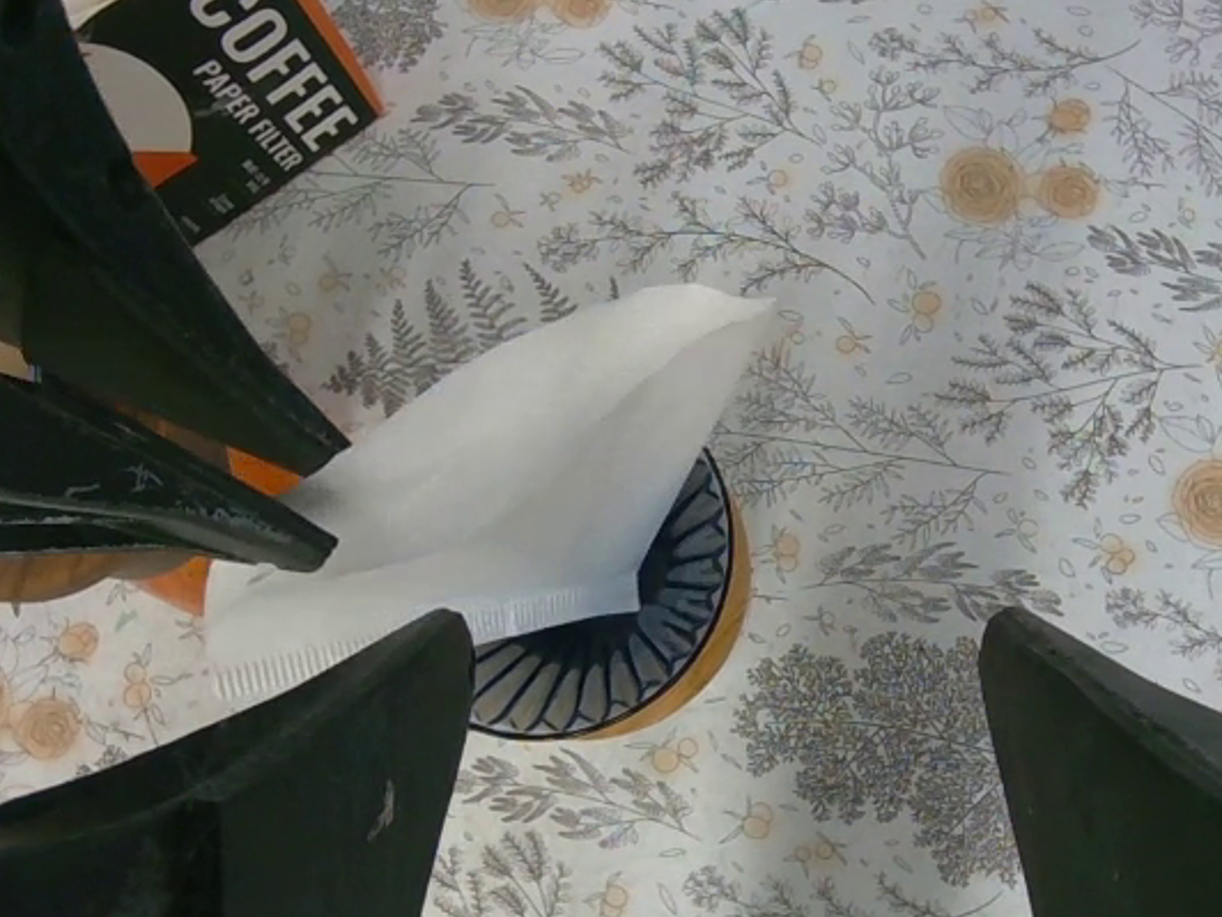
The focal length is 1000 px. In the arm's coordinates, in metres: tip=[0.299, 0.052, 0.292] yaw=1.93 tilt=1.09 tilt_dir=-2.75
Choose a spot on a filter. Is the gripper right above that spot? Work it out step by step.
Filter: pixel (508, 497)
Going straight down, the gripper lands at: (770, 686)
Offset right in the picture: about -0.049 m
Offset up in the picture: about 0.032 m
Picture right, in the arm's axes = (cos(yaw), sin(yaw)) = (cos(1.93), sin(1.93)) = (-0.352, 0.936)
Picture up, in the arm's axes = (-sin(yaw), cos(yaw)) = (-0.936, -0.352)
Move = offset right * picture right + offset up * picture up = -0.049 * (-0.352, 0.936) + 0.032 * (-0.936, -0.352) = (-0.013, -0.057) m
Target = tip + move = (0.299, 0.052) + (-0.013, -0.057) = (0.286, -0.005) m
Length of the move = sqrt((-0.013)^2 + (-0.057)^2) = 0.058 m
Lined up (within 0.02 m)? 0.058 >= 0.02, so no
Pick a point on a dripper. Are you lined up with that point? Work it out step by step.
Dripper: pixel (667, 610)
Going straight down, the gripper lands at: (770, 686)
Offset right in the picture: about -0.021 m
Offset up in the picture: about 0.013 m
Picture right, in the arm's axes = (cos(yaw), sin(yaw)) = (cos(1.93), sin(1.93)) = (-0.352, 0.936)
Picture up, in the arm's axes = (-sin(yaw), cos(yaw)) = (-0.936, -0.352)
Move = offset right * picture right + offset up * picture up = -0.021 * (-0.352, 0.936) + 0.013 * (-0.936, -0.352) = (-0.005, -0.024) m
Target = tip + move = (0.299, 0.052) + (-0.005, -0.024) = (0.294, 0.028) m
Length of the move = sqrt((-0.005)^2 + (-0.024)^2) = 0.025 m
Lined up (within 0.02 m)? 0.025 >= 0.02, so no
